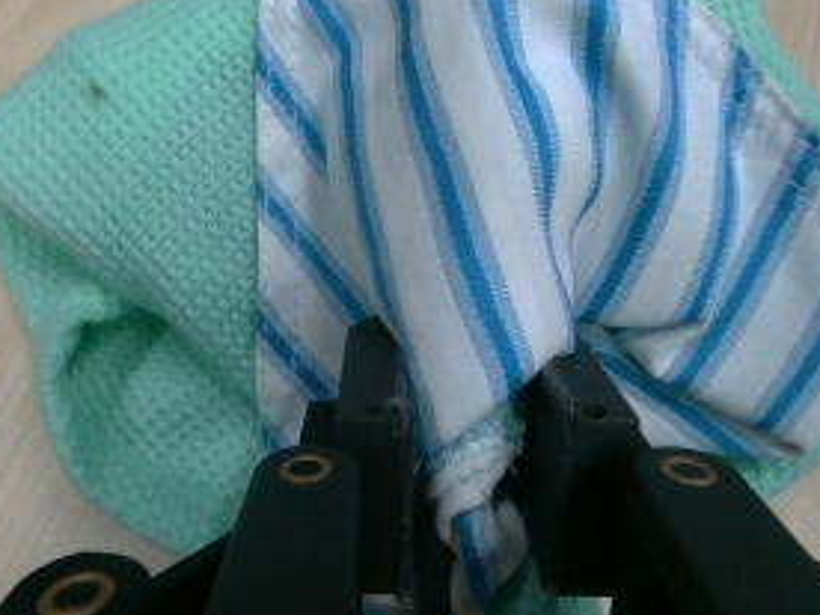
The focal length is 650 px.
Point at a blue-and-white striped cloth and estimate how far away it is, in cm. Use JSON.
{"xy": [548, 173], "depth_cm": 8.5}
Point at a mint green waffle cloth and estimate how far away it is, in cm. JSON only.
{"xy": [102, 158], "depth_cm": 9.5}
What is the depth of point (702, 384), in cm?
9.6
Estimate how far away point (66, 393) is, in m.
0.094
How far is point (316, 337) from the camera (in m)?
0.096
